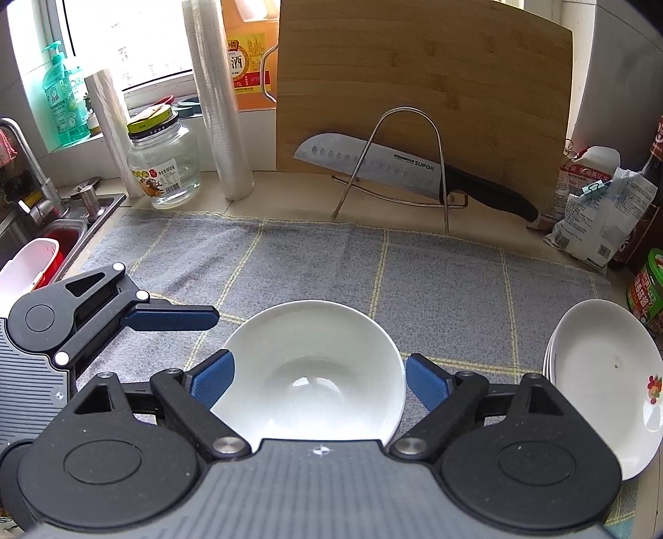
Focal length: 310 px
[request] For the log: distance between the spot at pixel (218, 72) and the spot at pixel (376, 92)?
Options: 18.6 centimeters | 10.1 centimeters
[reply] 18.6 centimeters
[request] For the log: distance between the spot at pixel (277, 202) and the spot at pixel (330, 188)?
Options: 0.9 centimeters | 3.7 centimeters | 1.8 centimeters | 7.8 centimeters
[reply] 7.8 centimeters
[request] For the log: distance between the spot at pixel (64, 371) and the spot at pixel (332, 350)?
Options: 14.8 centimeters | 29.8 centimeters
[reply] 14.8 centimeters
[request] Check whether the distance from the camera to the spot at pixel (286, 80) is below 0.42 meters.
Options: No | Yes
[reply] Yes
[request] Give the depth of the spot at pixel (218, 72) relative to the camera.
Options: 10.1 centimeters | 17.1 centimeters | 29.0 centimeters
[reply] 29.0 centimeters
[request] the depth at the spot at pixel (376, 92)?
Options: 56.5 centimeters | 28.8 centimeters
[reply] 28.8 centimeters
